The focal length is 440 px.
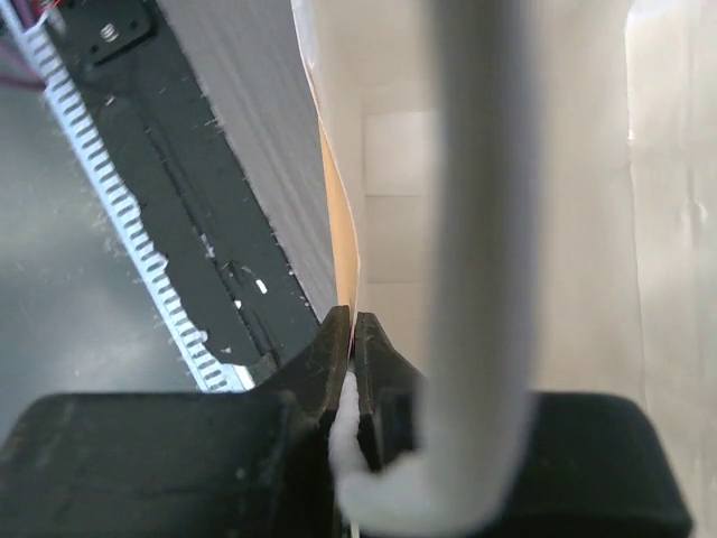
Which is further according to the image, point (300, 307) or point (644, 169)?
point (300, 307)

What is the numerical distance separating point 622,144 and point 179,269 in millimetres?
363

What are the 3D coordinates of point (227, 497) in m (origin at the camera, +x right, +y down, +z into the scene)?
(-0.009, 0.016, 0.030)

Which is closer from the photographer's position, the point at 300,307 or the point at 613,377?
the point at 613,377

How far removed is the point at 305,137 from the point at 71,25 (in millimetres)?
222

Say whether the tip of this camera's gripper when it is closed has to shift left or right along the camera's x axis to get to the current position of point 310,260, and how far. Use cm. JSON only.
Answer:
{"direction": "left", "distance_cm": 4.0}

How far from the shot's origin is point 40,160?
388 millimetres

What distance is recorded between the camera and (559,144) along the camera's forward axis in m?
0.305

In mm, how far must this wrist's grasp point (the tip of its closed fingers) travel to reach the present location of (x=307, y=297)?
238

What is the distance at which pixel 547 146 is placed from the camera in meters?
0.306

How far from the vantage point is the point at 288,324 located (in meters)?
0.388

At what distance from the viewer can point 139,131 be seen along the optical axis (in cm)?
37.6

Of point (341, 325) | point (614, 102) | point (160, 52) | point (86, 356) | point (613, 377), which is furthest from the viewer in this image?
point (86, 356)

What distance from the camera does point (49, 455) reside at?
0.031 meters

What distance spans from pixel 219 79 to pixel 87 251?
0.639 feet

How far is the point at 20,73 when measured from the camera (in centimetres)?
38.0

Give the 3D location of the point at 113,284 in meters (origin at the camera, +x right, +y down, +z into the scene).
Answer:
(-0.224, 0.014, 0.396)

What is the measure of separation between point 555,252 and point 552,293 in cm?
2.9

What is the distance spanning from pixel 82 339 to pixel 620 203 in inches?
18.39

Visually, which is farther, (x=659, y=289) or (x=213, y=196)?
(x=213, y=196)

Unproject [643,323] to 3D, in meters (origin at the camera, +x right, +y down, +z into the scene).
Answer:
(0.205, 0.040, 0.314)

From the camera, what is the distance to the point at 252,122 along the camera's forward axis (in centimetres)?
36.9

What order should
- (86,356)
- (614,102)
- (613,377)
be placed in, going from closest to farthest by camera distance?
(614,102) < (613,377) < (86,356)

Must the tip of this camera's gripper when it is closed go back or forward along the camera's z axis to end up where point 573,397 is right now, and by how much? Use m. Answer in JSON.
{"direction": "back", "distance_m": 0.115}

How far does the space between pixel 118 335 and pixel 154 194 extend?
0.136 meters

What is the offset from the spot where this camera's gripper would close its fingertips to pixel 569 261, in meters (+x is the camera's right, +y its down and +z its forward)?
(0.154, -0.023, 0.166)

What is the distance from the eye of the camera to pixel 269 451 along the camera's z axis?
0.115 ft
